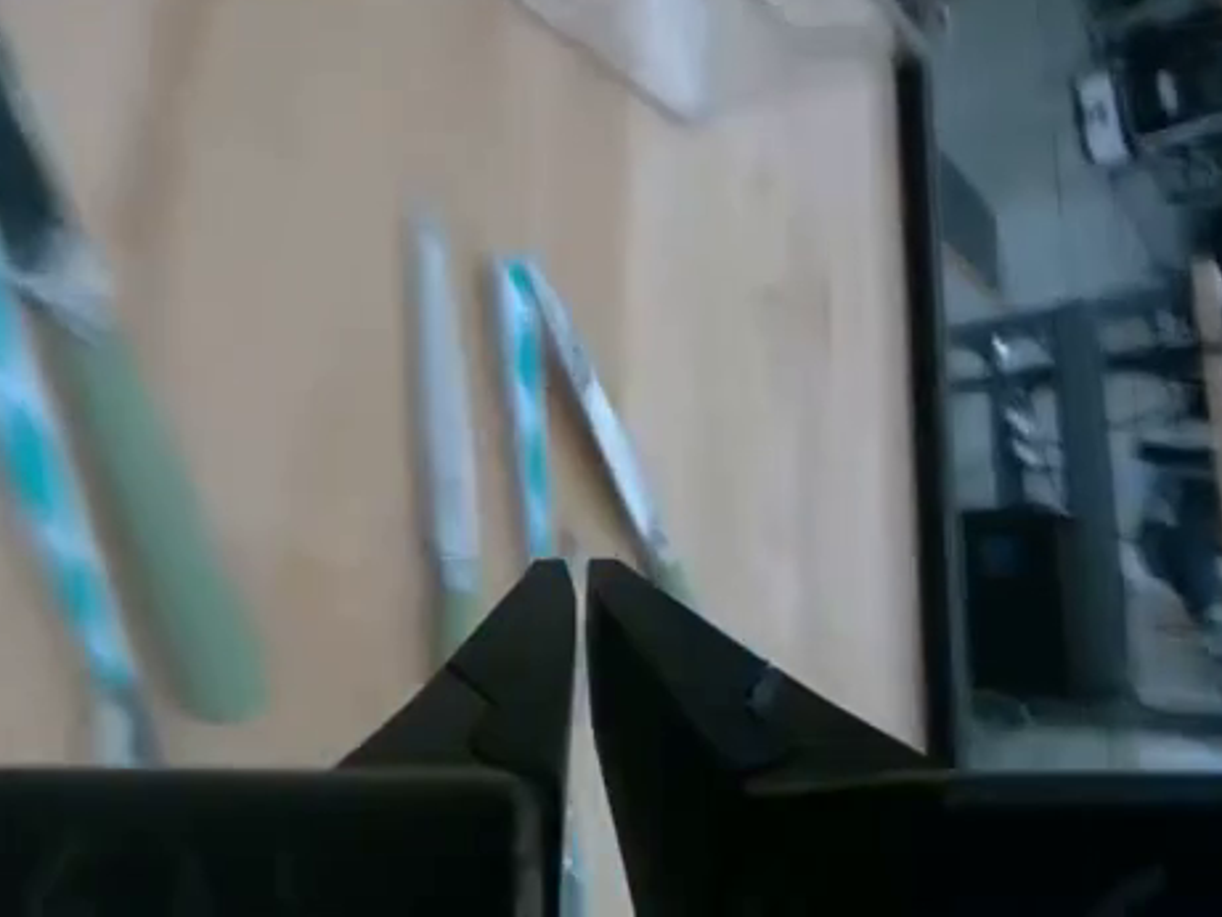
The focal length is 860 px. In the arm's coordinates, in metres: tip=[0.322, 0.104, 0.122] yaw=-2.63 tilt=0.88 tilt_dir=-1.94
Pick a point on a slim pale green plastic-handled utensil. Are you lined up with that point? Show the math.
Slim pale green plastic-handled utensil: pixel (208, 637)
Spot straight below the gripper: (162, 583)
Error right in the image: about 0.012 m
Error up in the image: about -0.013 m
Image right, in the arm's axes = (cos(yaw), sin(yaw)) = (cos(-2.63), sin(-2.63)) = (-0.872, -0.490)
Image up, in the arm's axes = (-sin(yaw), cos(yaw)) = (0.490, -0.872)
Move = error right * image right + error up * image up = 0.012 * (-0.872, -0.490) + (-0.013) * (0.490, -0.872) = (-0.017, 0.005) m
New position = tip + move = (0.322, 0.104) + (-0.017, 0.005) = (0.305, 0.109) m
Length of the move = sqrt((-0.017)^2 + 0.005^2) = 0.018 m
Lined up (within 0.02 m)? 0.018 < 0.02, so yes
